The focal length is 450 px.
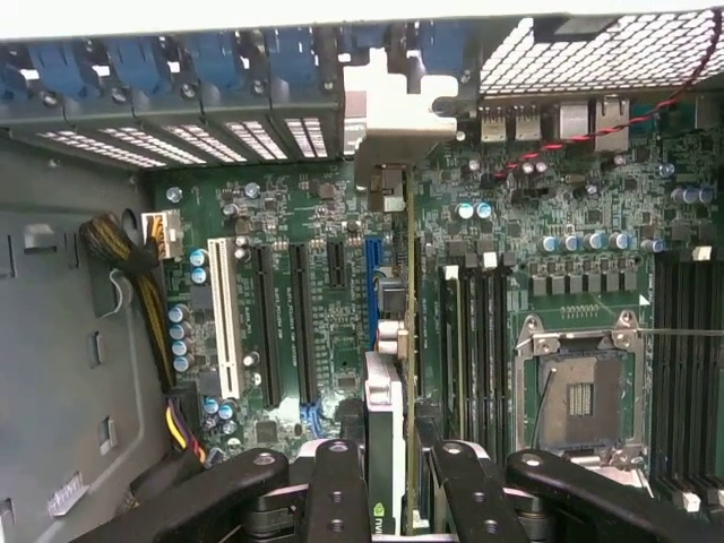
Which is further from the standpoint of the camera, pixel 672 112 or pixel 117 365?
pixel 672 112

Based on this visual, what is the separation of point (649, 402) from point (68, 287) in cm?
30.6

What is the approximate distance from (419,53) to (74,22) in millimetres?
82

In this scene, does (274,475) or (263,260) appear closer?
(274,475)

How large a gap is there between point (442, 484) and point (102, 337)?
16.6 centimetres

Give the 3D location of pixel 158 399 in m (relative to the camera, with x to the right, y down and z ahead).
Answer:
(-0.109, 0.067, 0.240)

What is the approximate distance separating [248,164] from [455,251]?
12.0cm

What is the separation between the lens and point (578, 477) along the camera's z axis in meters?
0.093

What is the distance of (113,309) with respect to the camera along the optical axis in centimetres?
19.7

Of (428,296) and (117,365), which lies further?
(428,296)

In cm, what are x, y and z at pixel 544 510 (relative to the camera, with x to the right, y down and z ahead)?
(3.9, 5.0, 9.4)

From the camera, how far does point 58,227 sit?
167mm

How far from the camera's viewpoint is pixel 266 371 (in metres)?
0.242

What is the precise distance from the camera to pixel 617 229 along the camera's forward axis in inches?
9.76

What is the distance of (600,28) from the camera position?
108 mm

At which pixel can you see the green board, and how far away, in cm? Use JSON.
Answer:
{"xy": [293, 283], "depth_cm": 23.7}

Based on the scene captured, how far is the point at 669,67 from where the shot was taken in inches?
6.99

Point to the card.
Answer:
(389, 373)

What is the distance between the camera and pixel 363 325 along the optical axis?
24.8cm
